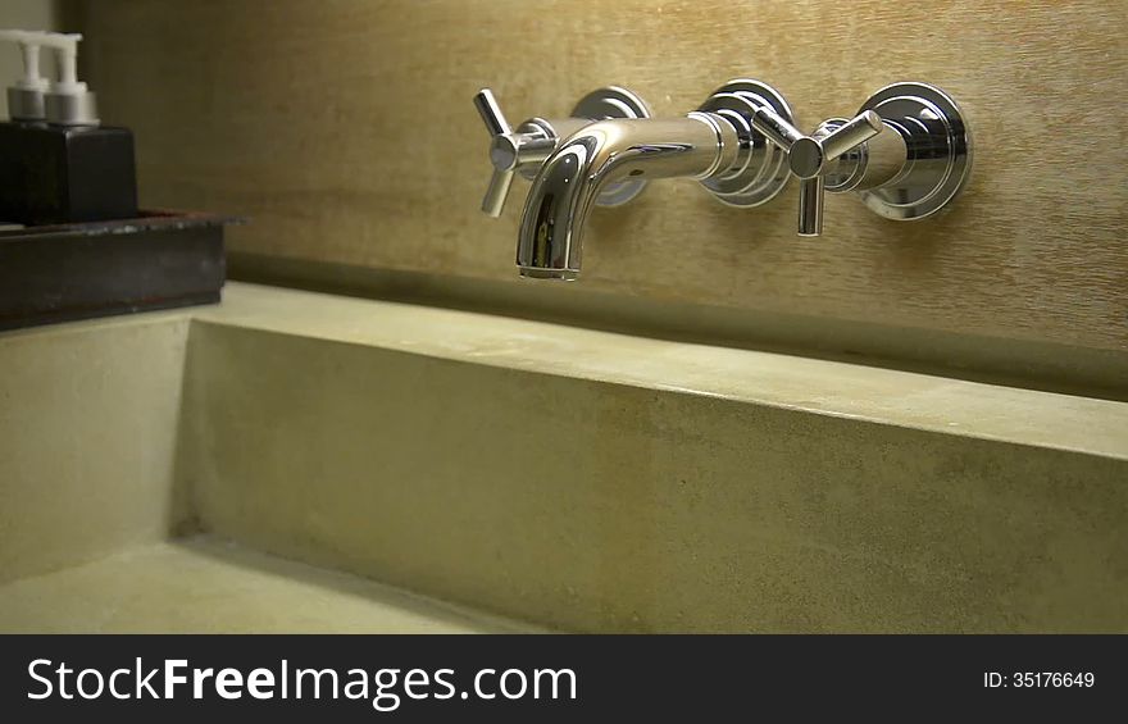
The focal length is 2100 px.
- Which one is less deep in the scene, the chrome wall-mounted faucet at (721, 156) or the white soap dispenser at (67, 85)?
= chrome wall-mounted faucet
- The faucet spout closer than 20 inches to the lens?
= No.
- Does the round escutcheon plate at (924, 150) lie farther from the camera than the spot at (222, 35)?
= No.
